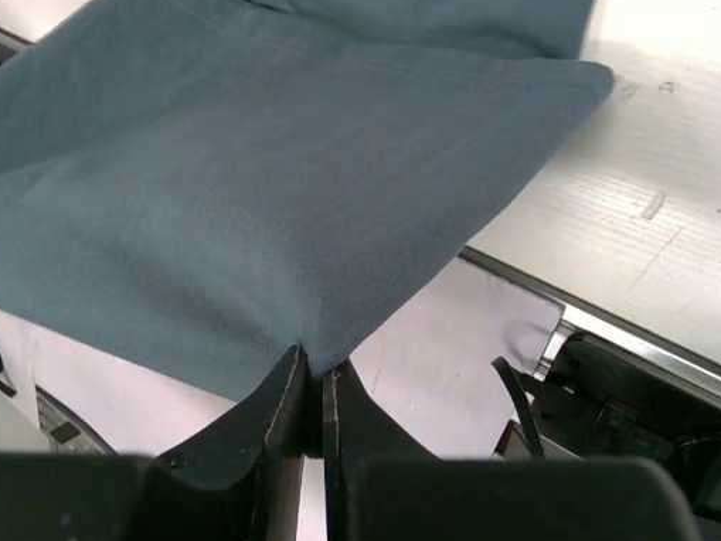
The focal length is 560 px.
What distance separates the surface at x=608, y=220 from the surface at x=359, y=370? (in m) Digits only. 0.203
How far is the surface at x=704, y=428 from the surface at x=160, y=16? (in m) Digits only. 0.350
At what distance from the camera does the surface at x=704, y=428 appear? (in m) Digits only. 0.267
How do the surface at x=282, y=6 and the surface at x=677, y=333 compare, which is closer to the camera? surface at x=677, y=333
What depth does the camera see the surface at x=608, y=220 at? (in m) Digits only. 0.272
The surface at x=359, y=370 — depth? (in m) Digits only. 0.404
